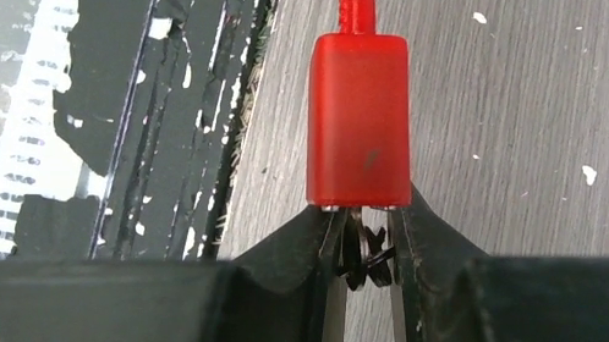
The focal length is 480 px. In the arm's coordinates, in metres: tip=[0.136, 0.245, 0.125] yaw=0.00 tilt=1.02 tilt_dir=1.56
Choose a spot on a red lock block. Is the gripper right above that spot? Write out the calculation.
Red lock block: pixel (360, 121)
Spot straight below the gripper: (369, 182)
Gap right in the picture: about -0.002 m
Gap up in the picture: about 0.008 m
Picture right, in the arm's axes = (cos(yaw), sin(yaw)) = (cos(0.00), sin(0.00)) = (1.000, 0.000)
Picture up, in the arm's axes = (-sin(yaw), cos(yaw)) = (0.000, 1.000)
Move = gap right * picture right + gap up * picture up = -0.002 * (1.000, 0.000) + 0.008 * (0.000, 1.000) = (-0.002, 0.008) m
Target = tip + move = (0.136, 0.245) + (-0.002, 0.008) = (0.134, 0.253) m
Length of the move = sqrt((-0.002)^2 + 0.008^2) = 0.008 m
Lined up (within 0.02 m)? 0.008 < 0.02, so yes
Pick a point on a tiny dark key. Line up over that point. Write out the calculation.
Tiny dark key: pixel (367, 261)
Spot straight below the gripper: (369, 182)
Gap right in the picture: about -0.001 m
Gap up in the picture: about -0.019 m
Picture right, in the arm's axes = (cos(yaw), sin(yaw)) = (cos(0.00), sin(0.00)) = (1.000, 0.000)
Picture up, in the arm's axes = (-sin(yaw), cos(yaw)) = (0.000, 1.000)
Move = gap right * picture right + gap up * picture up = -0.001 * (1.000, 0.000) + (-0.019) * (0.000, 1.000) = (-0.001, -0.019) m
Target = tip + move = (0.136, 0.245) + (-0.001, -0.019) = (0.135, 0.226) m
Length of the move = sqrt((-0.001)^2 + (-0.019)^2) = 0.019 m
Lined up before the move (within 0.02 m)? 0.019 < 0.02, so yes
